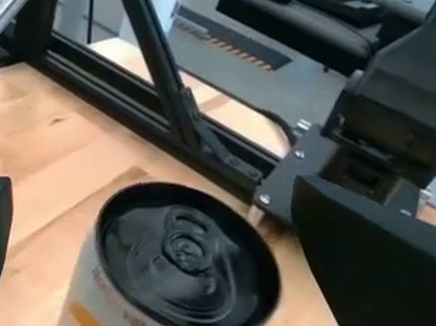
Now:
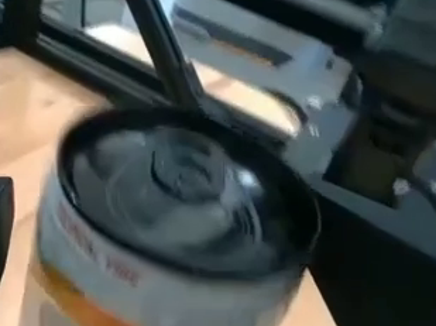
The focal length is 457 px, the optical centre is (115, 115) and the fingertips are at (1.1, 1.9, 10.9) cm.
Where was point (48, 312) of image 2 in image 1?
out of view
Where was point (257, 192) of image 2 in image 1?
[238, 260]
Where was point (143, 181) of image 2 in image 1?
[154, 253]
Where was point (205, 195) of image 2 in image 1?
[198, 266]
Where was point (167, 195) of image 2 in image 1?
[171, 265]
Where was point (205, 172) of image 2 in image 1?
[200, 247]
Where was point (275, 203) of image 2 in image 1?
[250, 273]
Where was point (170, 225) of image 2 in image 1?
[171, 288]
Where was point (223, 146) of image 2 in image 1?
[217, 222]
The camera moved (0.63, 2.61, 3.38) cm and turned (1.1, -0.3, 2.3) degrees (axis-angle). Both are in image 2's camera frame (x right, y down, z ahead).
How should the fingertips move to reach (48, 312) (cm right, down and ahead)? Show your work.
Match in image 1: out of view, so can't triangulate
Depth by eye ≈ 9.0 cm
Right of the camera = (x - centre x) × depth / focal length = (48 - 115) × 9.0 / 457 = -1.3 cm
Down from the camera = (y - centre y) × depth / focal length = (312 - 115) × 9.0 / 457 = 3.9 cm
From the fingertips = (right, down, depth) - fingertips = (-1.3, 3.9, 9.0) - (1.1, 1.9, 10.9) = (-2.4, 2.0, -1.9) cm
Would closing now pinch that exact spot? maybe
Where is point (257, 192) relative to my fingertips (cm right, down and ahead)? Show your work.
Match in image 1: (238, 260)
Lens distortion: small
Corrected for the turn = (238, 260) rotated by (-1.1, 0.3, -2.3) degrees = (247, 265)
Shift in y = 265 - 192 = 73 px
Pixels from centre = 265 - 115 = 150 px
Depth = (focal length × move down - pixels from centre × move ahead) / shift = (457 × 2.61 - 150 × 3.38) / 73 = (1192.77 - 507) / 73 = 685.77 / 73 = 9.4 cm
Right of the camera = (x - centre x) × depth / focal length = (257 - 115) × 9.4 / 457 = 2.9 cm
Down from the camera = (y - centre y) × depth / focal length = (192 - 115) × 9.4 / 457 = 1.6 cm
From the fingertips = (right, down, depth) - fingertips = (2.9, 1.6, 9.4) - (1.1, 1.9, 10.9) = (1.8, -0.3, -1.5) cm
Would closing now pinch that exact spot? yes
